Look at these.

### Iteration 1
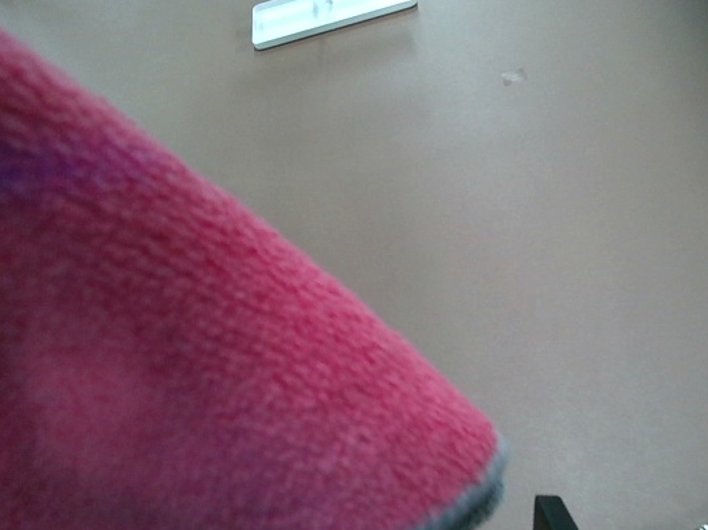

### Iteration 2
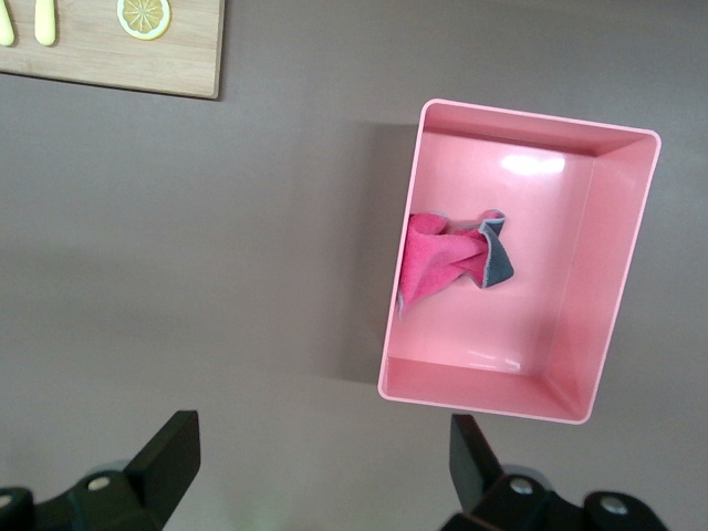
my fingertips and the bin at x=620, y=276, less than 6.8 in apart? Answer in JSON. {"value": false}
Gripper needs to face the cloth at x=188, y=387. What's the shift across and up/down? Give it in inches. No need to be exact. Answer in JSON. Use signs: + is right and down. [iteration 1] {"right_in": -1, "down_in": -2}
